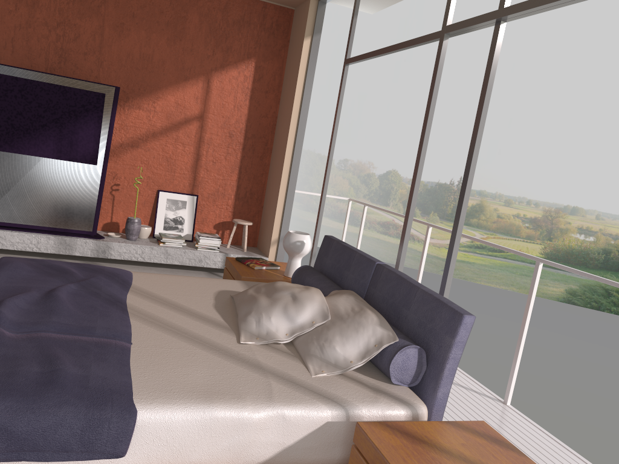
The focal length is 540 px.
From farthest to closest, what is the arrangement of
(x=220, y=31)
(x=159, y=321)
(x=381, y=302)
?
(x=220, y=31), (x=381, y=302), (x=159, y=321)

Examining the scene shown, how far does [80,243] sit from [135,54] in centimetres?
213

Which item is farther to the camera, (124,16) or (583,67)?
(583,67)

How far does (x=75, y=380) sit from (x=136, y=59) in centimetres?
481

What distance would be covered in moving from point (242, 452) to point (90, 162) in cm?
435

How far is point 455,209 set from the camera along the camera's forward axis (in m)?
21.8

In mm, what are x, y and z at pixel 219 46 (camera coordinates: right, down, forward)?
(-1021, -2107, 6097)

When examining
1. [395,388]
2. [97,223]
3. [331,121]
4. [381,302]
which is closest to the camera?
[395,388]

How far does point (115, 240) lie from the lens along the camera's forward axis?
18.6 ft

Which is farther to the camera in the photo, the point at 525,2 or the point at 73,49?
the point at 73,49

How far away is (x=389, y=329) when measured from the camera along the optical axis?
7.96 feet

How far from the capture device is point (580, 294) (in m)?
20.4

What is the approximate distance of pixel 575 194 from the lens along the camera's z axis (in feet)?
66.4

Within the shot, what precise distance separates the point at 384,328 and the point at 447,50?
21.2m

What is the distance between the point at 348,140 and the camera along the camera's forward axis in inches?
910

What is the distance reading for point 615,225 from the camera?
1986cm

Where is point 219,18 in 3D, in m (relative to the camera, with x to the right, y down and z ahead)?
(-1.02, -2.41, 6.04)

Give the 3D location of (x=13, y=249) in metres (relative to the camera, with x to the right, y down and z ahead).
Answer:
(-2.91, 0.18, 5.27)

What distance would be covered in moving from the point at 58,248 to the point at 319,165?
18759mm

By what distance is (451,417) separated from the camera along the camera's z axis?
3255 mm

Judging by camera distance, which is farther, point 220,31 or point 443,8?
point 443,8

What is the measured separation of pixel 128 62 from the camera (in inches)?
229

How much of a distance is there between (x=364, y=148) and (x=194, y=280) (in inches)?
790
